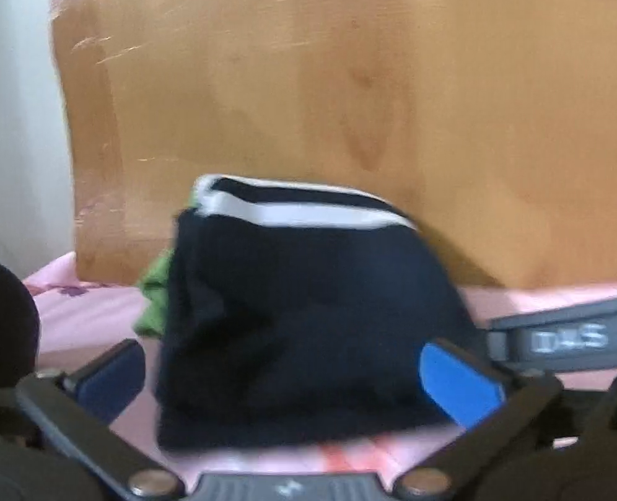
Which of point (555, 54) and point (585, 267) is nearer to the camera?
point (555, 54)

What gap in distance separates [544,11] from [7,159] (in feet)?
1.71

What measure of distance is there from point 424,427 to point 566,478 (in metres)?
0.16

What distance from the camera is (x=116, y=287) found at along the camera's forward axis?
0.40 metres

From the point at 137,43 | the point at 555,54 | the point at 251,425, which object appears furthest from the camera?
the point at 137,43

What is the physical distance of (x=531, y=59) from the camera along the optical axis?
301 mm

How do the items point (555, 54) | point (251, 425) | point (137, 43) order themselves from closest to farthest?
point (251, 425)
point (555, 54)
point (137, 43)

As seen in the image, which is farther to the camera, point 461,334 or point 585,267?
point 585,267

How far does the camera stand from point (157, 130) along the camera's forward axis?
0.37 m

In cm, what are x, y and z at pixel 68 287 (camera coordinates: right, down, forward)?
(-22.9, 3.7, 39.7)

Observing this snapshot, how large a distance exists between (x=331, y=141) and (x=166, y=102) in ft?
0.47

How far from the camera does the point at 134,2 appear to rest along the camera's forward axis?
328 mm

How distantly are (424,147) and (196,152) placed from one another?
0.19 meters

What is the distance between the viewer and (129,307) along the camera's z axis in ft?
1.18

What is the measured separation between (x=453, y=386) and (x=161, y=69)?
1.117ft

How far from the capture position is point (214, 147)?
0.37 m

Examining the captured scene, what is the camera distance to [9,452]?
5.7 centimetres

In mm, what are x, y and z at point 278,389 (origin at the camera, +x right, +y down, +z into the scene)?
(-14, 65, 207)

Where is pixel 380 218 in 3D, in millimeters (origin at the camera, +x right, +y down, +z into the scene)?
(50, -22, 315)

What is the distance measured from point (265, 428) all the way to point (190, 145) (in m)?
0.26

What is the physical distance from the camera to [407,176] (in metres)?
0.35

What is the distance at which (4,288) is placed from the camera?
21.8 cm

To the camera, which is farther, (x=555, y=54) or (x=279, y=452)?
(x=555, y=54)
